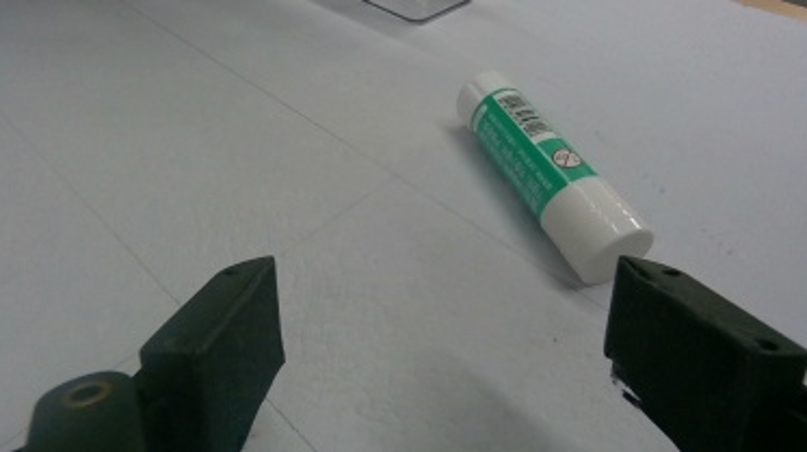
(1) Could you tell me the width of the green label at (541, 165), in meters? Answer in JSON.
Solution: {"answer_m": 0.022}
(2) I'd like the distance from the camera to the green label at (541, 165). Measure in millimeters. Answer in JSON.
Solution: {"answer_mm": 162}
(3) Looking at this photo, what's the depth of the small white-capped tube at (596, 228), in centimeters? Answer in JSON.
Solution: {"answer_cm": 14.5}
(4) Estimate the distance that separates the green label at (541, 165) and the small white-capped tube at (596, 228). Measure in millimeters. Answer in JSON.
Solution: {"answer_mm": 31}
